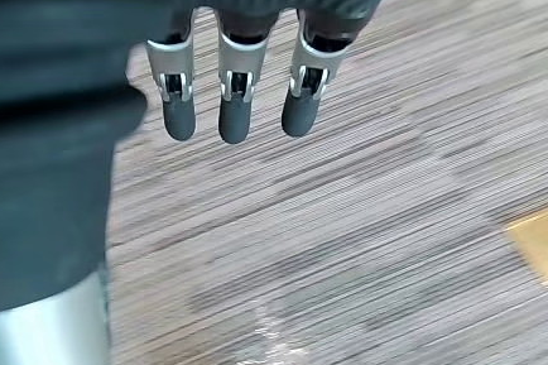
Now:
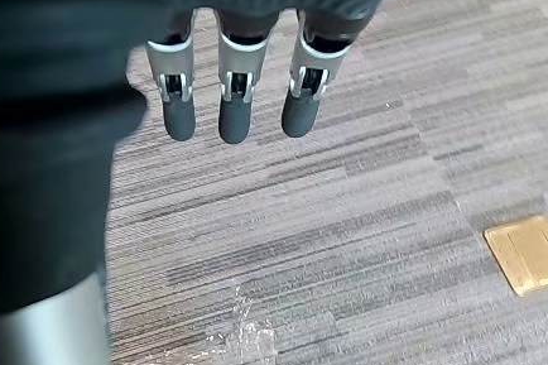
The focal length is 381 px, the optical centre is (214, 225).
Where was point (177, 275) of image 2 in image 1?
[198, 302]
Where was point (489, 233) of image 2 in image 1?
[510, 226]
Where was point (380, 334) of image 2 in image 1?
[416, 342]
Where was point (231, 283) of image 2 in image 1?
[254, 304]
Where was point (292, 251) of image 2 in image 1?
[312, 266]
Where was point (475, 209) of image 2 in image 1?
[491, 204]
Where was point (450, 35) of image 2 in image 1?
[437, 38]
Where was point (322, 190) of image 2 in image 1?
[334, 200]
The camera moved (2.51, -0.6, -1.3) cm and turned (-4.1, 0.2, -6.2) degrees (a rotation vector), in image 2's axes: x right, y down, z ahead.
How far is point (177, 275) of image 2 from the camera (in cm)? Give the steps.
Match in image 1: (198, 302)
Lens distortion: small
Without the rotation = (198, 302) rotated by (4.1, -0.2, 6.2) degrees = (190, 272)
Parallax in x = 190 − 177 = 13 px
Pixels from centre = 190 − 214 = -24 px
Depth = (focal length × move right − pixels from centre × move ahead) ÷ parallax = (381 × 2.51 − (-24) × (-1.3)) ÷ 13 = (956.31 − 31.2) ÷ 13 = 925.11 ÷ 13 = 71.2 cm
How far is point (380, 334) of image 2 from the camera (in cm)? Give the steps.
Match in image 1: (416, 342)
Lens distortion: small
Without the rotation = (416, 342) rotated by (4.1, -0.2, 6.2) degrees = (398, 333)
Parallax in x = 398 − 380 = 18 px
Pixels from centre = 398 − 214 = 184 px
Depth = (focal length × move right − pixels from centre × move ahead) ÷ parallax = (381 × 2.51 − 184 × (-1.3)) ÷ 18 = (956.31 − (-239.2)) ÷ 18 = 1195.51 ÷ 18 = 66.4 cm
